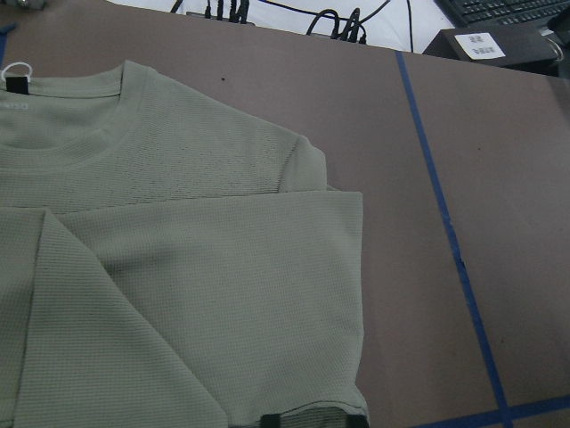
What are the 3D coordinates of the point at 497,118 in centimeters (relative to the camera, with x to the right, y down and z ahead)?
(25.8, -12.0, 50.5)

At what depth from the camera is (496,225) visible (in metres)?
0.42

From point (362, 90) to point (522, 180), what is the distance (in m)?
0.21

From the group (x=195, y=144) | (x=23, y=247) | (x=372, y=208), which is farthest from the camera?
(x=372, y=208)

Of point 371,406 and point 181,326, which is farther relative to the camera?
point 371,406

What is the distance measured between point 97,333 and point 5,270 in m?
0.07

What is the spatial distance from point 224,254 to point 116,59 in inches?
8.08

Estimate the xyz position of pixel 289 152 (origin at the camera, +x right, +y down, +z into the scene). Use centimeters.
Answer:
(0.3, -5.8, 37.6)

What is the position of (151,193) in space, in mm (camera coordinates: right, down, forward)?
(-104, -18, 324)

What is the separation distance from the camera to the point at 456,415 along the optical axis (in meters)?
0.32

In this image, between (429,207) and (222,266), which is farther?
(429,207)

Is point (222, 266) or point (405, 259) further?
point (405, 259)

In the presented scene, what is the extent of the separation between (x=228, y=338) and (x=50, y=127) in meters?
0.21

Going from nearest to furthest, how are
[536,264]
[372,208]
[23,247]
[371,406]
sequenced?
[23,247], [371,406], [372,208], [536,264]

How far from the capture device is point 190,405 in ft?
0.86

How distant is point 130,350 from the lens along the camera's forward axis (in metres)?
0.27

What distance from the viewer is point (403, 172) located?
0.42 m

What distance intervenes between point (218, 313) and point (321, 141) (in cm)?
19.5

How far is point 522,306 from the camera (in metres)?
0.39

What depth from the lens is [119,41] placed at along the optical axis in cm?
37.8

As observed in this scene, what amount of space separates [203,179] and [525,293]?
0.32 meters

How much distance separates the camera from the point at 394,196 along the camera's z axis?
1.312 ft

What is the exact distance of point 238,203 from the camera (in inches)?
13.27
